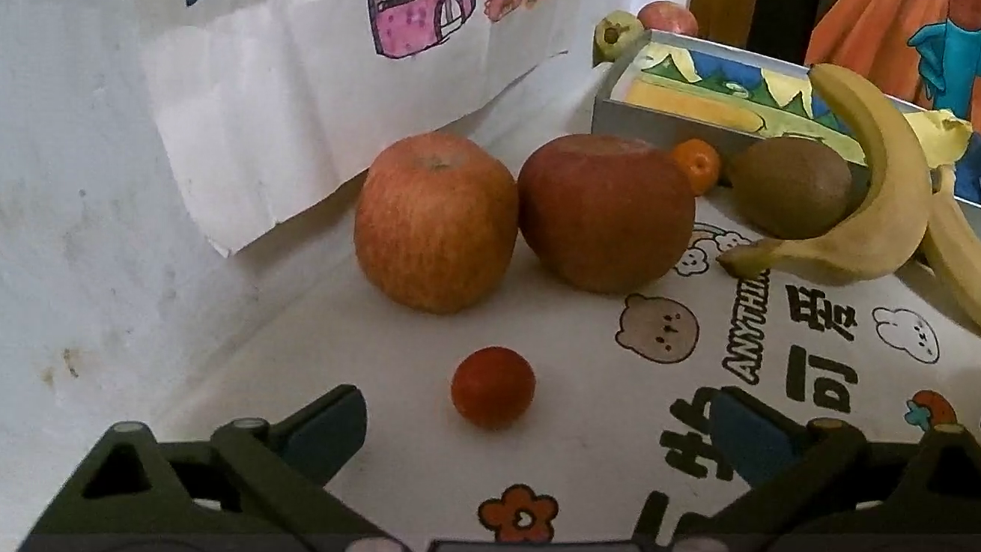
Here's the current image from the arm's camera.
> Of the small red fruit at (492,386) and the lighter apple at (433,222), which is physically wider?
The lighter apple
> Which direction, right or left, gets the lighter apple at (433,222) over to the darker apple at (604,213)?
Right
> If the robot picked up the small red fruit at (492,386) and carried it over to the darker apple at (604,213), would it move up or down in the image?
Up
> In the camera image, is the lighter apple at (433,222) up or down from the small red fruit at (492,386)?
Up
